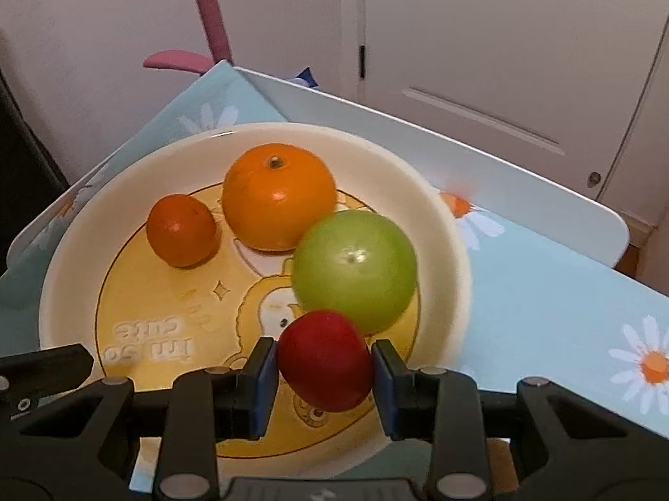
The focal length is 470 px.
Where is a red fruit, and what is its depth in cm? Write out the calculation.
Pixel: (325, 370)
Edge pixels: (295, 321), (358, 405)
Apparent size = √((358 - 295)² + (405 - 321)²) = 105 px
Real size ≈ 3.1 cm
Depth = focal length × real size / apparent size = 470 × 3.1 / 105 = 13.9 cm
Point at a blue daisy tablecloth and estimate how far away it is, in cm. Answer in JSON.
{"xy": [568, 305], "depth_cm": 21.7}
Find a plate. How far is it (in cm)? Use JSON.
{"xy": [62, 286], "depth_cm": 20.6}
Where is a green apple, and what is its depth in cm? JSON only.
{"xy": [354, 272], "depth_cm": 17.6}
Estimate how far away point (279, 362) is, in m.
0.133
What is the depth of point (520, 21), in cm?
93.0
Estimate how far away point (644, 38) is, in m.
0.762
